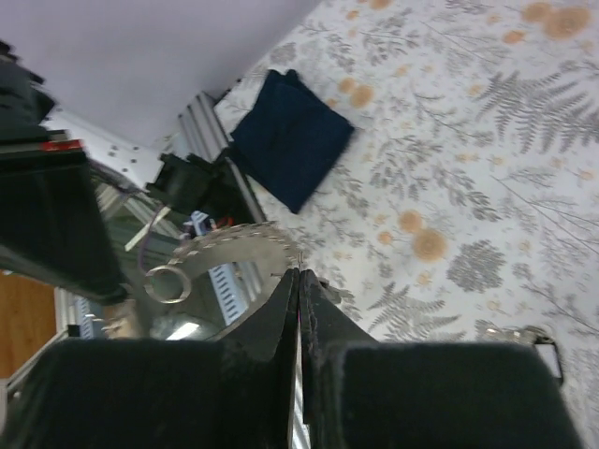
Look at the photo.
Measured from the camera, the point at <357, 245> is 50 centimeters away.
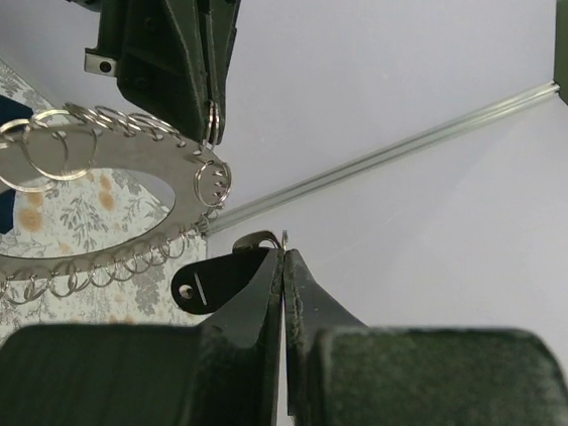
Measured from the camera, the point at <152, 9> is 20 centimeters away.
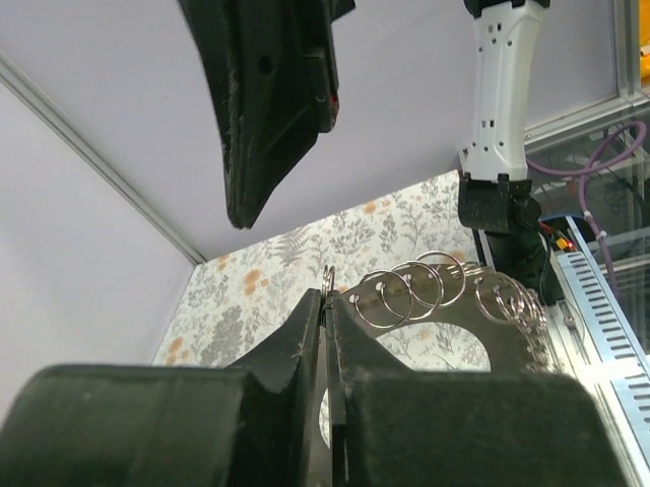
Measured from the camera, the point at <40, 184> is 78 centimeters away.
